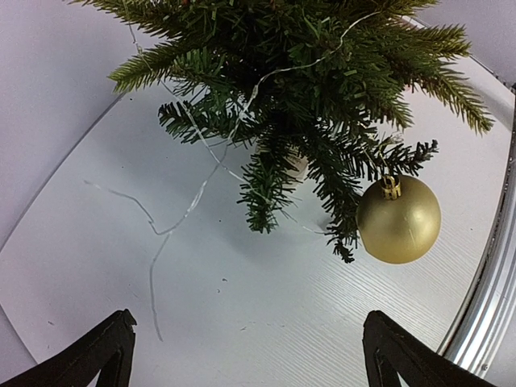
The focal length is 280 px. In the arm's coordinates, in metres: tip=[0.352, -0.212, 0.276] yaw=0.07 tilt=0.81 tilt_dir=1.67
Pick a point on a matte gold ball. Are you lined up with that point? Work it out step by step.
Matte gold ball: at (399, 219)
Going straight down, the gripper lands at: (256, 301)
Error right in the image ≈ 0.084 m
Error up in the image ≈ 0.050 m
Image right, in the arm's axes = (cos(yaw), sin(yaw)) = (cos(0.07), sin(0.07)) = (0.998, 0.070)
Image up, in the arm's axes = (-sin(yaw), cos(yaw)) = (-0.070, 0.998)
Move = error right · image right + error up · image up = 0.084 · (0.998, 0.070) + 0.050 · (-0.070, 0.998) = (0.080, 0.056) m
Target = tip + move = (0.352, -0.212) + (0.080, 0.056) = (0.432, -0.156) m
Length of the move = √(0.080² + 0.056²) = 0.098 m
Lined up (within 0.02 m)? 0.098 ≥ 0.02, so no
